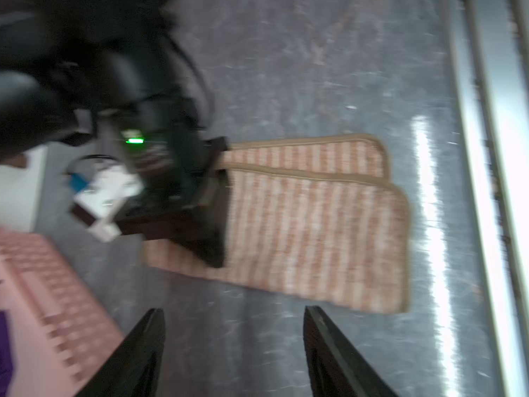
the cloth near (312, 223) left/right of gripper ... right
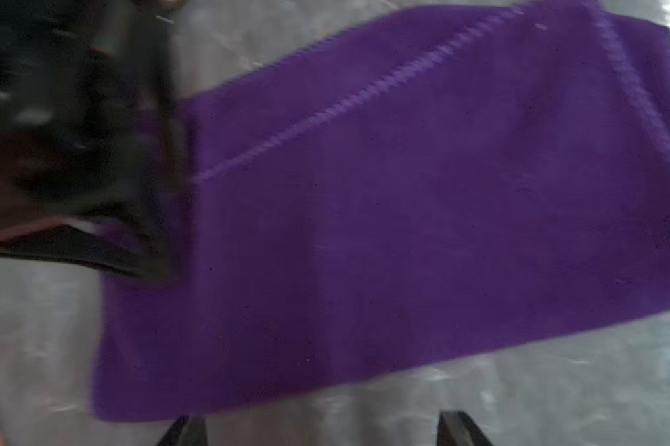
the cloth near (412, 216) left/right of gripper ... right
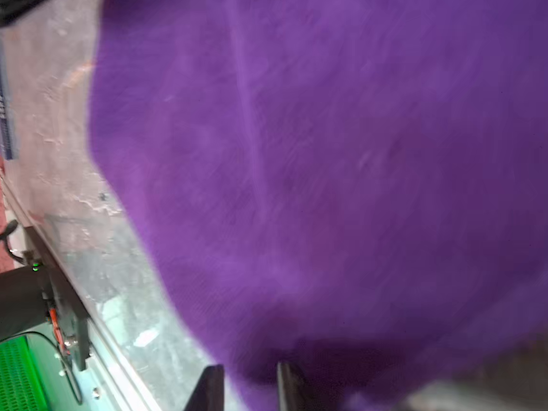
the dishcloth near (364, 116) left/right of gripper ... right
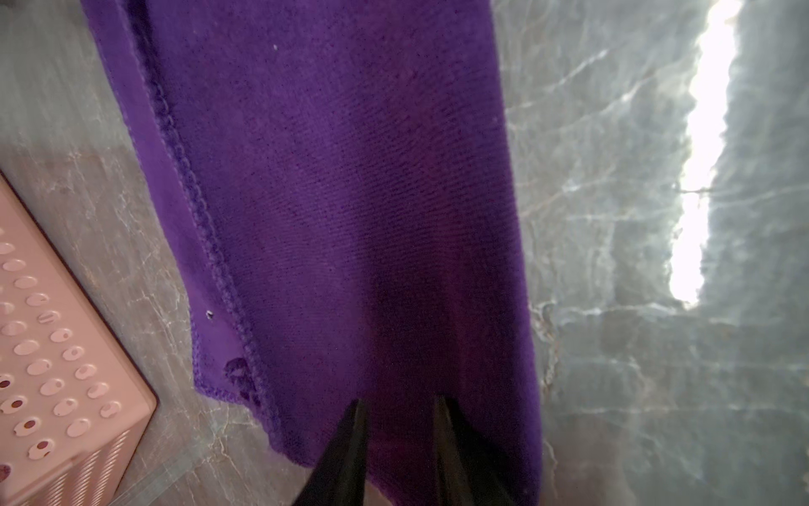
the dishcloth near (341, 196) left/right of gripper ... left
